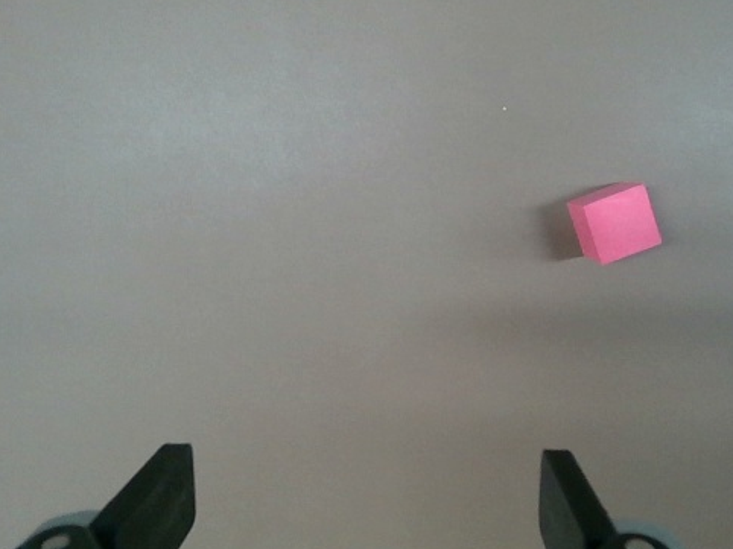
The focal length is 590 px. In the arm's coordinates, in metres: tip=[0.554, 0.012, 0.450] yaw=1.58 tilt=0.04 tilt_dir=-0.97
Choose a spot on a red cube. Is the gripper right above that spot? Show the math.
Red cube: pixel (616, 224)
Going straight down, the gripper lands at: (411, 270)
Offset right in the image ≈ 0.193 m
Offset up in the image ≈ 0.049 m
Image right, in the arm's axes = (cos(yaw), sin(yaw)) = (cos(1.58), sin(1.58)) = (-0.009, 1.000)
Image up, in the arm's axes = (-sin(yaw), cos(yaw)) = (-1.000, -0.009)
Move = offset right × image right + offset up × image up = 0.193 × (-0.009, 1.000) + 0.049 × (-1.000, -0.009) = (-0.051, 0.193) m
New position = tip + move = (0.554, 0.012) + (-0.051, 0.193) = (0.503, 0.205) m
Distance to move = √((-0.051)² + 0.193²) = 0.200 m
Lined up (within 0.02 m)? 0.200 ≥ 0.02, so no
